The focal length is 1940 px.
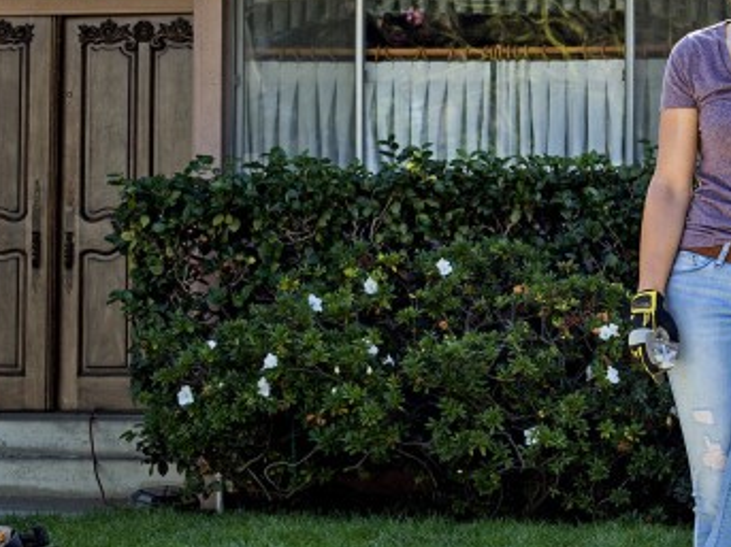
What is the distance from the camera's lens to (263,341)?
8.84m

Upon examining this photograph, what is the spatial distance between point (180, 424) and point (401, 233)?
1.36 meters

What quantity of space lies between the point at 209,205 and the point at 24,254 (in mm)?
2192

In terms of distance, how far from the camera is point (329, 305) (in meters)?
8.85

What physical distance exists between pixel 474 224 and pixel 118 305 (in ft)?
8.56

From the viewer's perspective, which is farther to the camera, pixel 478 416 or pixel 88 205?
pixel 88 205

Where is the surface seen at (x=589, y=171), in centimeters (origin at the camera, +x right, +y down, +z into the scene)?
(105, -48, 912)

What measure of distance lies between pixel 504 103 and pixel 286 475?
2424mm

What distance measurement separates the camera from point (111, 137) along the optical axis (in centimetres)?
1102

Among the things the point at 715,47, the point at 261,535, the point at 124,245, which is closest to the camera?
the point at 715,47

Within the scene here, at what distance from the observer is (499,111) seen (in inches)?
403

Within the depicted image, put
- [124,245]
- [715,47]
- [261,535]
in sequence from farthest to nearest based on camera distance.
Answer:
[124,245] > [261,535] > [715,47]

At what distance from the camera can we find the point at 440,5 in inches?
408

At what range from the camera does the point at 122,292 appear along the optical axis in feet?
30.8

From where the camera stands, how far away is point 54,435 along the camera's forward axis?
10375mm

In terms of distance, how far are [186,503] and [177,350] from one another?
0.80 m

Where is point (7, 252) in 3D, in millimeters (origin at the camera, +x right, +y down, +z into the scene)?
(-2015, -119, 11174)

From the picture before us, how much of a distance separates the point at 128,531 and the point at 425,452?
60.6 inches

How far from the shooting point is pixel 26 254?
11.1 metres

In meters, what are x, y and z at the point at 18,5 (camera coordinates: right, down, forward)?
(-1.95, -1.51, 11.14)

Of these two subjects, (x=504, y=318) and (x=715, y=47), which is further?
(x=504, y=318)

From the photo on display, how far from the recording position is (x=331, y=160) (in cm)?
990

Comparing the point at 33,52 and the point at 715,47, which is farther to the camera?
the point at 33,52
